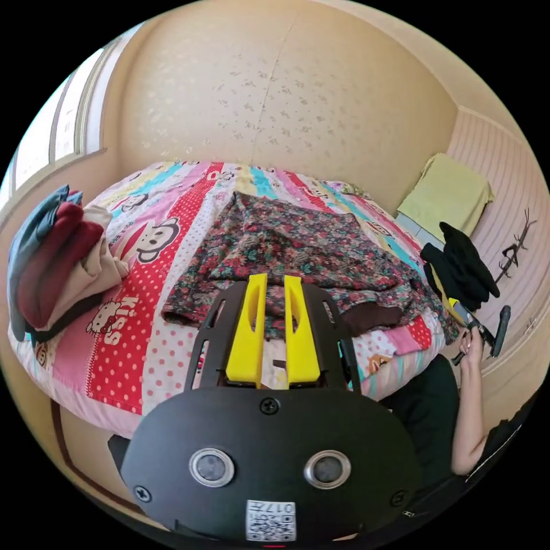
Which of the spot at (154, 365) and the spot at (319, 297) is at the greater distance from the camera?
spot at (154, 365)

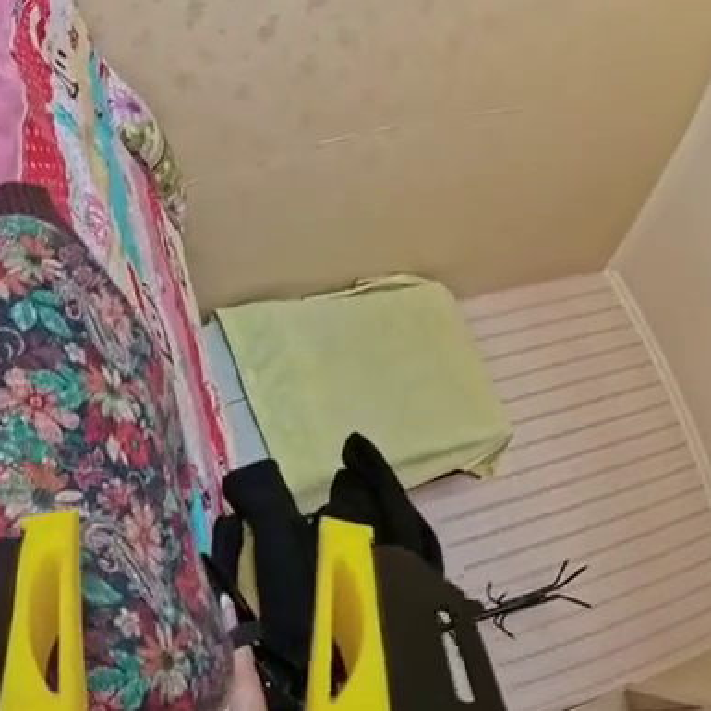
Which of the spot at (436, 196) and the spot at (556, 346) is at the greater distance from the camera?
spot at (556, 346)

